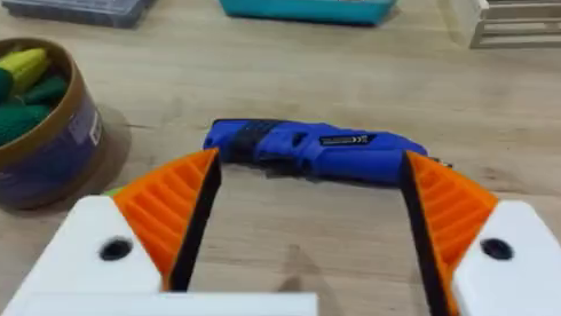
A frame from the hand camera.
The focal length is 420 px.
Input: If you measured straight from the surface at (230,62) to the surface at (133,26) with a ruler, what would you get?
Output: Approximately 11.7 cm.
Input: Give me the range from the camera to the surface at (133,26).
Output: Approximately 45.3 cm.
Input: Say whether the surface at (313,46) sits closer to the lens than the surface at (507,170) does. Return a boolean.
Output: False
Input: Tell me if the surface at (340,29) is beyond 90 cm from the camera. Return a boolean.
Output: False
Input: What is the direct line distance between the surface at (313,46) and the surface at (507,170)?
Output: Approximately 22.5 cm.
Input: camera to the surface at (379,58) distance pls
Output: Approximately 42.5 cm.
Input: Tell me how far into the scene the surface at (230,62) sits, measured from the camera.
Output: Approximately 43.3 cm.
